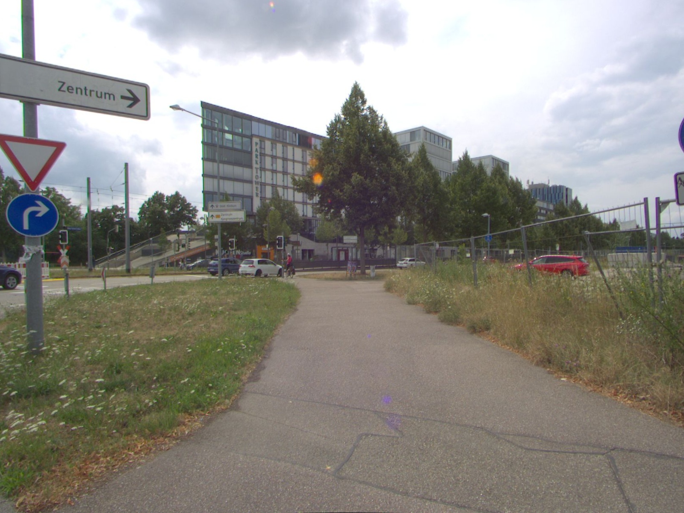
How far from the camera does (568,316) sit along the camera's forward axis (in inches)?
245

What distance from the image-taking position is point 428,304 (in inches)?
439

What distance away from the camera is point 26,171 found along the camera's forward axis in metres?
5.97

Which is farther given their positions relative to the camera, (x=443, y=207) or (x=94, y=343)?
(x=443, y=207)

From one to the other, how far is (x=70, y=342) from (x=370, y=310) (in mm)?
7157

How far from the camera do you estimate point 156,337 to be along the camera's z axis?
724 cm

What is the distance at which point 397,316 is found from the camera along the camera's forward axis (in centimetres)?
1040

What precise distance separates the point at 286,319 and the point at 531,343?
19.6ft

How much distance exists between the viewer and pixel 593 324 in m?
6.12

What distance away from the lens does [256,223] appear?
7377 centimetres

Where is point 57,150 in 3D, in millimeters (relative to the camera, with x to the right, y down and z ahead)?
(-4162, -1499, 6220)

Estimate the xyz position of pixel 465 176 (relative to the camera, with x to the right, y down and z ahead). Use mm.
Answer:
(14391, -8923, 48734)

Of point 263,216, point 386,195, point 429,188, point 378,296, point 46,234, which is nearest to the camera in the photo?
point 46,234

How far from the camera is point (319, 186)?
30355mm

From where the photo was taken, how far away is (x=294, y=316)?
36.1ft

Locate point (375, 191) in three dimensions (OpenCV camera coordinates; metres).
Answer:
(2.40, -4.43, 29.81)

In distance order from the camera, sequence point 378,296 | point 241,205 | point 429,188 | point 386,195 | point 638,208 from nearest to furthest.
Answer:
point 638,208, point 378,296, point 241,205, point 386,195, point 429,188

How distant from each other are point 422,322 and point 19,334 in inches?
291

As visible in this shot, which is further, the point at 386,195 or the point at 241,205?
the point at 386,195

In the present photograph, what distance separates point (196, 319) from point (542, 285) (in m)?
7.18

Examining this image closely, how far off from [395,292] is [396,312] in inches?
223

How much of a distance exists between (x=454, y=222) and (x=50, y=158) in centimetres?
3747

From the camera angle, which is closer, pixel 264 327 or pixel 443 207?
pixel 264 327
